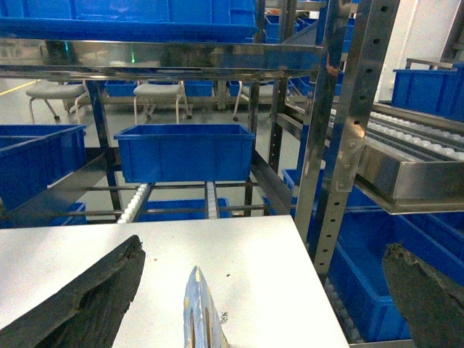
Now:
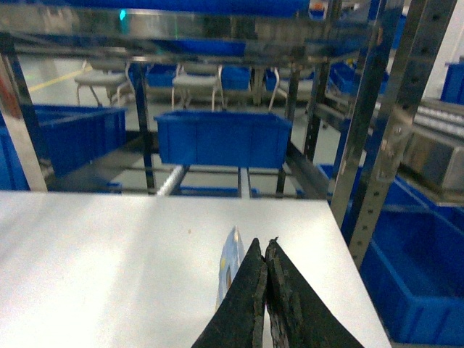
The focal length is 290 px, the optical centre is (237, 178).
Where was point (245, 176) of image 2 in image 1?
[211, 191]
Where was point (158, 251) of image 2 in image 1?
hidden
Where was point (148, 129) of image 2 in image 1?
[109, 144]
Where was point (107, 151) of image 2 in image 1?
[66, 172]
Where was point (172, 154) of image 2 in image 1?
[135, 172]
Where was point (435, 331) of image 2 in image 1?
[399, 327]
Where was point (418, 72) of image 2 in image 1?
[365, 91]
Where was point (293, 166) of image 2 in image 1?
[259, 175]
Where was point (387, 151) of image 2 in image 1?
[343, 163]
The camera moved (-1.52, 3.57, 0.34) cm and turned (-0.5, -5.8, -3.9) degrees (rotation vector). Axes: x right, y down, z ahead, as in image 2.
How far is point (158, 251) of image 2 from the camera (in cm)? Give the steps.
In image 1: hidden, so can't triangulate
Depth ≈ 47.6 cm
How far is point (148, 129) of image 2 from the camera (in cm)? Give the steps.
In image 1: (109, 144)
Lens distortion: small
Corrected for the turn = (109, 144) rotated by (0.5, 5.8, 3.9) degrees = (145, 135)
Disparity in y = 135 - 129 = 6 px, too small to triangulate
Depth ≈ 131.5 cm
